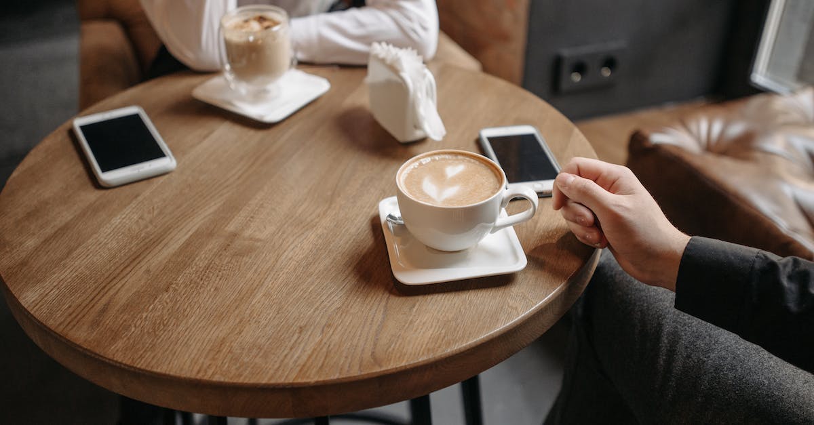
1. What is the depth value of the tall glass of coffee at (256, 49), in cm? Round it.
99
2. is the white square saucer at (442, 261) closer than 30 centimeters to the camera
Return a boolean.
False
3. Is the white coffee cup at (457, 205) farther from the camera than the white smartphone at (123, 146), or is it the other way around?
white smartphone
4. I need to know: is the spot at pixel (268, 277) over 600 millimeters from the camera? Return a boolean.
True
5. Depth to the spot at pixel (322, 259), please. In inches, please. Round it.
31
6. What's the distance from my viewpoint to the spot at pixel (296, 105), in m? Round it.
1.03
